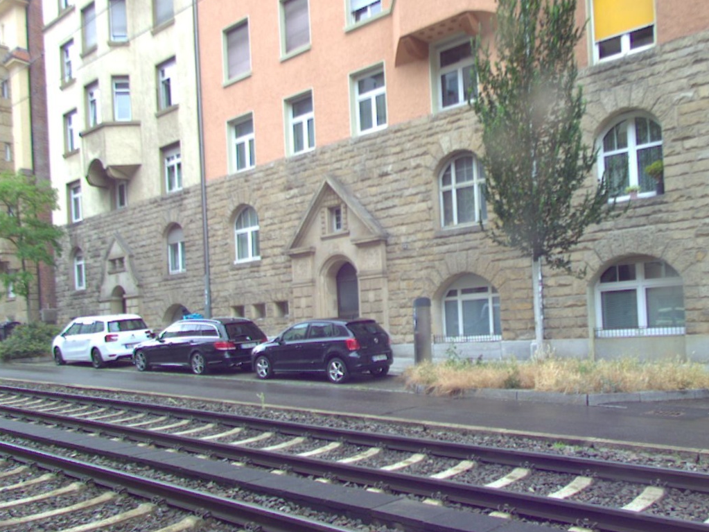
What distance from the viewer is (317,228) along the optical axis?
73.5 feet

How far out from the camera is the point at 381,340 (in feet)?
51.6

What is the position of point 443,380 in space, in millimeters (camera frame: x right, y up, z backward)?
(1744, -2167, -13318)

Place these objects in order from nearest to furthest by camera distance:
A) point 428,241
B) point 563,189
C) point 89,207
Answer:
point 563,189 < point 428,241 < point 89,207

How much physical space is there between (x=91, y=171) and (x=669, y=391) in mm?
26755

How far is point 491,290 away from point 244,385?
7.03 m

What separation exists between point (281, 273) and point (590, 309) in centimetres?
1100

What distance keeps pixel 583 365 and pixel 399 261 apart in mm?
7987

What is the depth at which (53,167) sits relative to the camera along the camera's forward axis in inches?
1404

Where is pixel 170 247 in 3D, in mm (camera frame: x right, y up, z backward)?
(-7548, 718, -28965)

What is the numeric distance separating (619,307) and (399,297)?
6.27m

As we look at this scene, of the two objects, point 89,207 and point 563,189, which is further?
point 89,207

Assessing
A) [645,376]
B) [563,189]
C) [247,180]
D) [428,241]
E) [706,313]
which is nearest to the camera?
[645,376]

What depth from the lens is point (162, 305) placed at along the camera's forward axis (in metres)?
28.6

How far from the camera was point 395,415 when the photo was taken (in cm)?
1031

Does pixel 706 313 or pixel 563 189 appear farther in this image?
pixel 706 313

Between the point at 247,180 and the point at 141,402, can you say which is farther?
the point at 247,180

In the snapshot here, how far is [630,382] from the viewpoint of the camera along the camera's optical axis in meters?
11.3

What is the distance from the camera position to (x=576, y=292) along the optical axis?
1636cm

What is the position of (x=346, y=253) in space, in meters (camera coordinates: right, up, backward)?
(-0.24, 0.35, -21.50)

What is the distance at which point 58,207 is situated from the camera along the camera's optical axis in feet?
115

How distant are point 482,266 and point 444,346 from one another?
8.00 ft

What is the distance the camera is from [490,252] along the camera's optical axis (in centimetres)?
1805
